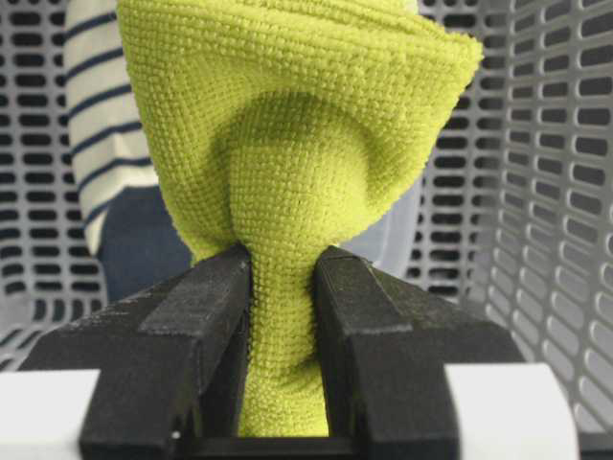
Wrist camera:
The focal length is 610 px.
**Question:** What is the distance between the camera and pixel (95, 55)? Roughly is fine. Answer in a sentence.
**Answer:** As far as I can tell, pixel (95, 55) is 31 cm from the camera.

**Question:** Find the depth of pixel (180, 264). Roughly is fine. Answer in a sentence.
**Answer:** From the lens, pixel (180, 264) is about 36 cm away.

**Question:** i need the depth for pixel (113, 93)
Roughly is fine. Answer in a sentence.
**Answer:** From the viewpoint of this photo, pixel (113, 93) is 31 cm away.

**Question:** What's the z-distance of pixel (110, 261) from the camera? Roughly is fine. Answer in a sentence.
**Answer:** As far as I can tell, pixel (110, 261) is 36 cm from the camera.

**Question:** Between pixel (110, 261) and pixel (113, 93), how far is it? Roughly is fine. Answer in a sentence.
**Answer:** From pixel (113, 93) to pixel (110, 261) it is 10 cm.

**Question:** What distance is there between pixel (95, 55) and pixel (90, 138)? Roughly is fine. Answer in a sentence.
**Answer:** Going straight from pixel (95, 55) to pixel (90, 138) covers 4 cm.

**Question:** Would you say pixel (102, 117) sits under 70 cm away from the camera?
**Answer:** yes

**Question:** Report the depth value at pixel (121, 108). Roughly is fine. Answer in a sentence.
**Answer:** From the lens, pixel (121, 108) is about 31 cm away.

